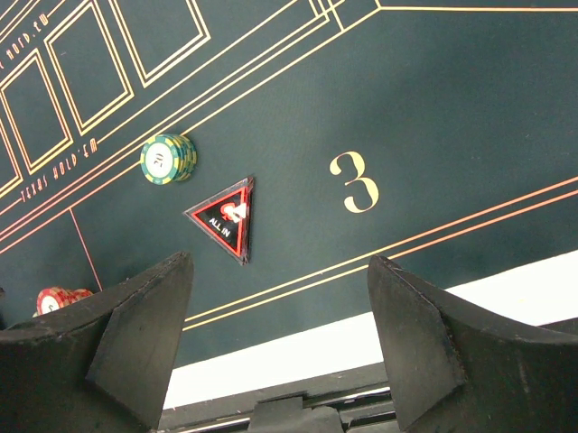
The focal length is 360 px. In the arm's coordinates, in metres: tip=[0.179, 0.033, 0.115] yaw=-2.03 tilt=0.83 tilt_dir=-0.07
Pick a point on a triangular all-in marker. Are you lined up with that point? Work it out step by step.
Triangular all-in marker: at (223, 216)
Spot straight below the gripper: (345, 223)
Offset right in the image ≈ -0.098 m
Offset up in the image ≈ 0.000 m
Image right, in the arm's axes = (cos(yaw), sin(yaw)) = (cos(-2.03), sin(-2.03)) = (-0.443, -0.896)
Image up, in the arm's axes = (-sin(yaw), cos(yaw)) = (0.896, -0.443)
Move = offset right × image right + offset up × image up = -0.098 × (-0.443, -0.896) + 0.000 × (0.896, -0.443) = (0.043, 0.088) m
Target = tip + move = (0.179, 0.033) + (0.043, 0.088) = (0.222, 0.121) m
Distance to move = √(0.043² + 0.088²) = 0.098 m
Lined up (within 0.02 m)? 0.098 ≥ 0.02, so no
